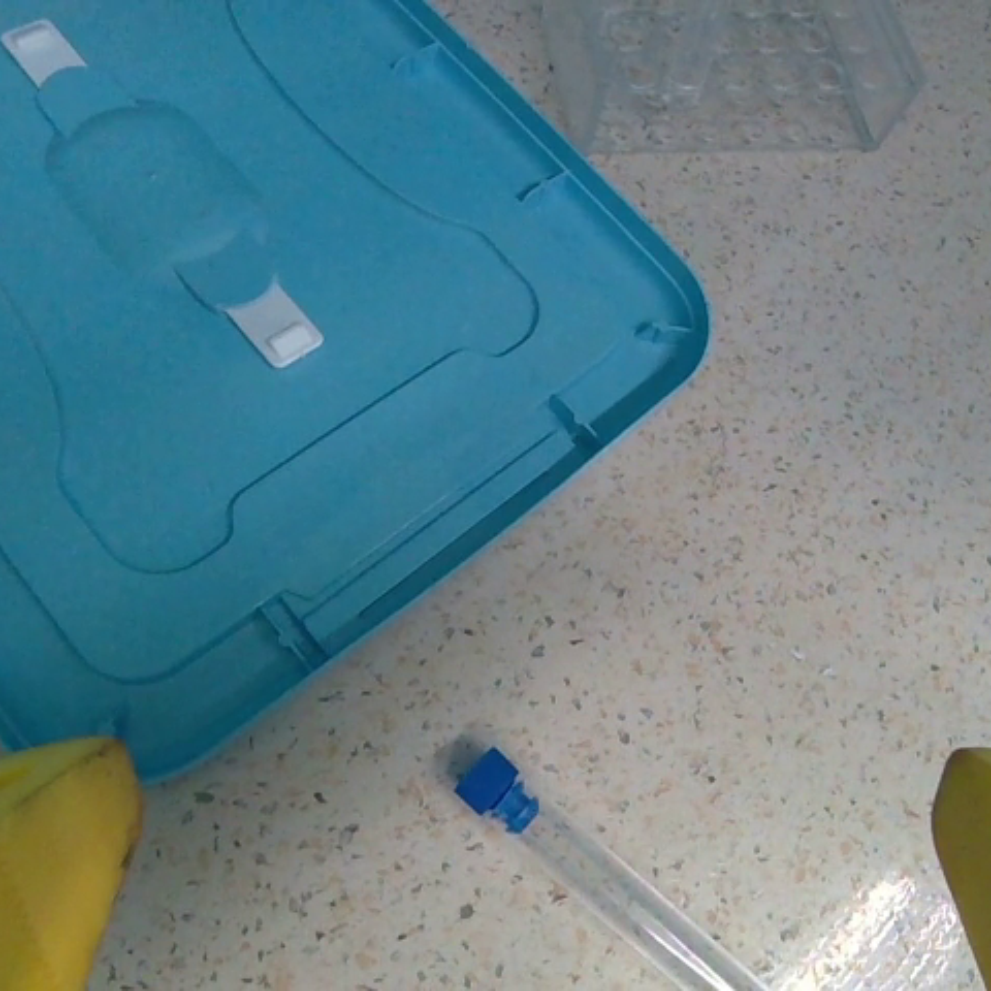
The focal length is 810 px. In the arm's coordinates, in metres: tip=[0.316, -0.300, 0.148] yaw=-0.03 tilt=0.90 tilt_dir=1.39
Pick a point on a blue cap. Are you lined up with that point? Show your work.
Blue cap: at (492, 789)
Where the gripper would land, going straight down: (443, 822)
Gap right in the picture ≈ 0.011 m
Gap up in the picture ≈ 0.008 m
Picture right, in the arm's axes = (cos(yaw), sin(yaw)) = (cos(-0.03), sin(-0.03)) = (1.000, -0.030)
Picture up, in the arm's axes = (-sin(yaw), cos(yaw)) = (0.030, 1.000)
Move = gap right · picture right + gap up · picture up = 0.011 · (1.000, -0.030) + 0.008 · (0.030, 1.000) = (0.011, 0.008) m
Goal = tip + move = (0.316, -0.300) + (0.011, 0.008) = (0.327, -0.292) m
Length of the move = √(0.011² + 0.008²) = 0.014 m
Lined up (within 0.02 m)? 0.014 < 0.02, so yes
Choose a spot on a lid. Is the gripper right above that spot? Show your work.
Lid: at (254, 304)
Where the gripper would land, going straight down: (443, 822)
Gap right in the picture ≈ -0.069 m
Gap up in the picture ≈ 0.151 m
Picture right, in the arm's axes = (cos(yaw), sin(yaw)) = (cos(-0.03), sin(-0.03)) = (1.000, -0.030)
Picture up, in the arm's axes = (-sin(yaw), cos(yaw)) = (0.030, 1.000)
Move = gap right · picture right + gap up · picture up = -0.069 · (1.000, -0.030) + 0.151 · (0.030, 1.000) = (-0.064, 0.153) m
Goal = tip + move = (0.316, -0.300) + (-0.064, 0.153) = (0.252, -0.147) m
Length of the move = √((-0.064)² + 0.153²) = 0.166 m
Lined up (within 0.02 m)? 0.166 ≥ 0.02, so no
